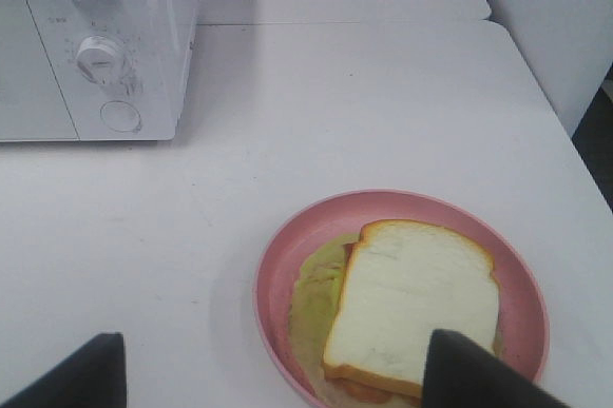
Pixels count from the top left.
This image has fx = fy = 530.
gap between jaw tips and the round pink plate at <267, 286>? Measure in cm.
28.2
Give the depth of the soft white-bread sandwich at <413, 306> relative to the camera. Measure in cm.
35.2
For alignment with the soft white-bread sandwich at <413, 306>, is a rightward move of the end effector required?
yes
